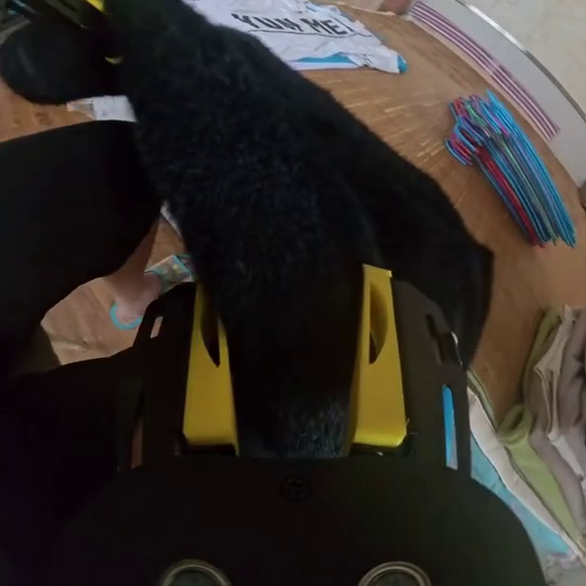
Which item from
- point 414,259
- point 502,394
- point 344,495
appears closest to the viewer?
point 344,495

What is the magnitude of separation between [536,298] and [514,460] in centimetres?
30.5

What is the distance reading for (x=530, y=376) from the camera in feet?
1.008

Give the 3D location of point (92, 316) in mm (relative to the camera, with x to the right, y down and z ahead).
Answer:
(-577, 77, 678)

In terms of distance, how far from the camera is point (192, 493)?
4.5 cm

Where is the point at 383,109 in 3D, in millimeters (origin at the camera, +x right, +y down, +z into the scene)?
(172, -343, 434)

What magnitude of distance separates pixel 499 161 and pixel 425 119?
18.6cm

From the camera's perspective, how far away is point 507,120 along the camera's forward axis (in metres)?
0.375

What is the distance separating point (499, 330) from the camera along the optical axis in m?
0.336

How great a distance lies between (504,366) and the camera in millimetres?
319

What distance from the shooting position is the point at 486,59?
107.2 cm

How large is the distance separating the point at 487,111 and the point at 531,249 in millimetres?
318

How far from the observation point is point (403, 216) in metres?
0.265

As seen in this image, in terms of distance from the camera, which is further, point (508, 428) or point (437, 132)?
point (437, 132)

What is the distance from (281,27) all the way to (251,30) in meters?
0.106

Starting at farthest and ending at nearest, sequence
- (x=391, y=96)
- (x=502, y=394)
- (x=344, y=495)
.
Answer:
(x=391, y=96) → (x=502, y=394) → (x=344, y=495)

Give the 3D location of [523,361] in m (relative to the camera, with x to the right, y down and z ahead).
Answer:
(0.360, 0.114, 0.340)

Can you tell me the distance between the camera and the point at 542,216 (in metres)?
0.395

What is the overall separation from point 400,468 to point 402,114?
23.44 inches

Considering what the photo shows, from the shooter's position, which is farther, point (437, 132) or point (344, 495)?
point (437, 132)

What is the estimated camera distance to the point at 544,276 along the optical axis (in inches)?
18.14

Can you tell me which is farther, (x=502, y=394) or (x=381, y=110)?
(x=381, y=110)

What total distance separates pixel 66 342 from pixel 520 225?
1197 millimetres
